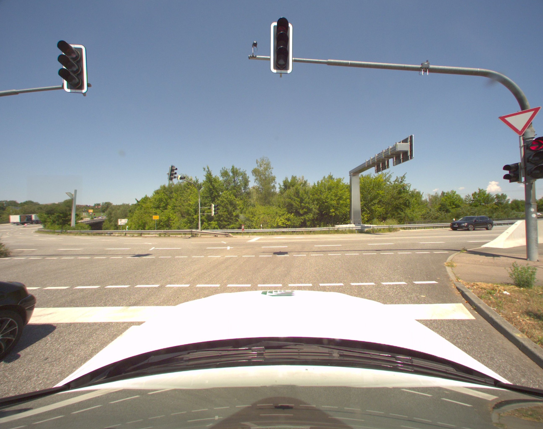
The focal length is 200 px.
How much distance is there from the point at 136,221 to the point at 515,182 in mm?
50326

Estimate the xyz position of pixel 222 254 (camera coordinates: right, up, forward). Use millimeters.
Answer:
(-2254, -1755, 8705)

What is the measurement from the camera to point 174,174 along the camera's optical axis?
18068 mm

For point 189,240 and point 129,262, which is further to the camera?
point 189,240

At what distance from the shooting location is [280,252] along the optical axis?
905 centimetres

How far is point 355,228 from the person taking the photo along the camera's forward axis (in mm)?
24430

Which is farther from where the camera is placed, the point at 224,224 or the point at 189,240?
the point at 224,224

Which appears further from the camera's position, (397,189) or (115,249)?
(397,189)

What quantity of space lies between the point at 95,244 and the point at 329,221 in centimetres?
2539

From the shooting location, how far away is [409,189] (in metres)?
32.8

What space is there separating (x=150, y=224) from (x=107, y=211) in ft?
186

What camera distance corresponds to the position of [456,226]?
23.5 meters

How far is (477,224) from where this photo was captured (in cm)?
2250

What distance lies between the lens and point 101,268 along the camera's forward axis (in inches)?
260

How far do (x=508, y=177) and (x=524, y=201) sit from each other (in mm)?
821

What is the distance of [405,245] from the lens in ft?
33.8

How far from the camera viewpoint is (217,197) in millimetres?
31226

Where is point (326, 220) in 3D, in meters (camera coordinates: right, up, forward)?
(7.33, -0.95, 29.11)

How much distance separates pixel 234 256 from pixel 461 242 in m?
12.3

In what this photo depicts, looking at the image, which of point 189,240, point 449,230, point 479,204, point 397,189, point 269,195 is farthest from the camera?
point 479,204

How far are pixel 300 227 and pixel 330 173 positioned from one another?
921 centimetres

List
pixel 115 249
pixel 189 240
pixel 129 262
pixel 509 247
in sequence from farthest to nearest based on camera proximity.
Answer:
pixel 189 240 → pixel 115 249 → pixel 509 247 → pixel 129 262

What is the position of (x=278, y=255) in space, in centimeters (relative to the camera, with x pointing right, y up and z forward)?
(14, -170, 835)
